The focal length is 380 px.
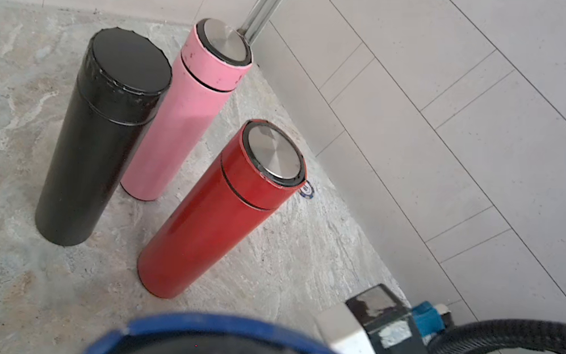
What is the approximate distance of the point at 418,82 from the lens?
0.687 metres

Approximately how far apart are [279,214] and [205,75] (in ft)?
1.018

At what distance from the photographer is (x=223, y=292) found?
464 mm

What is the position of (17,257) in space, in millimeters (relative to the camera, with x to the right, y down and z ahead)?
(-258, 75, 329)

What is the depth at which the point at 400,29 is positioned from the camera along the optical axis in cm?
68.9

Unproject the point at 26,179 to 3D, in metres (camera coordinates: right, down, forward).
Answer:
(-0.282, 0.004, 0.371)

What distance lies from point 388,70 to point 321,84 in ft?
0.427

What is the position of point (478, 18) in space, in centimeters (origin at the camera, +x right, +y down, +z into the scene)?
(27.9, -22.1, 62.7)

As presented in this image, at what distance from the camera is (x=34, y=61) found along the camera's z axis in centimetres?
45.3

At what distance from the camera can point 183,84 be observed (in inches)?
13.50

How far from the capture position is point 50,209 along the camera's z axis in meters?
0.325

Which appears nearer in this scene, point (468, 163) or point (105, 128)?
point (105, 128)

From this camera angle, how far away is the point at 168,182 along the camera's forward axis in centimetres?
45.3

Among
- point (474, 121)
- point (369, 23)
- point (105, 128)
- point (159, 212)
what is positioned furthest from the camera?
point (369, 23)

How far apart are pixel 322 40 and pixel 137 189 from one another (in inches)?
19.39

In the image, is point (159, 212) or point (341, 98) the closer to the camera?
point (159, 212)

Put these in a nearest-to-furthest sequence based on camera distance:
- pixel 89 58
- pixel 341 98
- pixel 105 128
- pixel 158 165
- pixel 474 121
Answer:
pixel 89 58 < pixel 105 128 < pixel 158 165 < pixel 474 121 < pixel 341 98

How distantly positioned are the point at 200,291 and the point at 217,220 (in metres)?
0.166

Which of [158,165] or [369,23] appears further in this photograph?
[369,23]

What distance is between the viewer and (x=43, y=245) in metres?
0.350

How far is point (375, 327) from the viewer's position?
21.7 centimetres

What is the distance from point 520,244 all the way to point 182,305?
0.504 m

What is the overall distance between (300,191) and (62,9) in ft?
1.563
